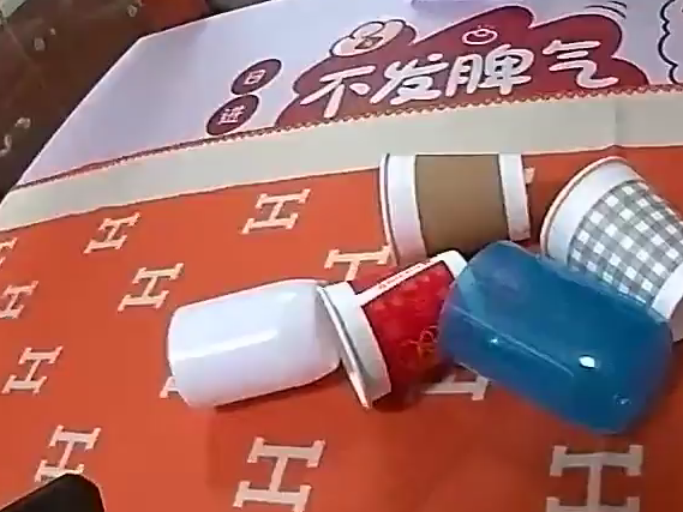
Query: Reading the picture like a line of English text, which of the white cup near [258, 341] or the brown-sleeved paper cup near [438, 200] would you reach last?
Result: The brown-sleeved paper cup
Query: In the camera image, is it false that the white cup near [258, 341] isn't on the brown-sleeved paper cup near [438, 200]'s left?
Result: Yes
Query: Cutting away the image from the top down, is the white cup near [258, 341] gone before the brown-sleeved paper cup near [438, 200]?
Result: No
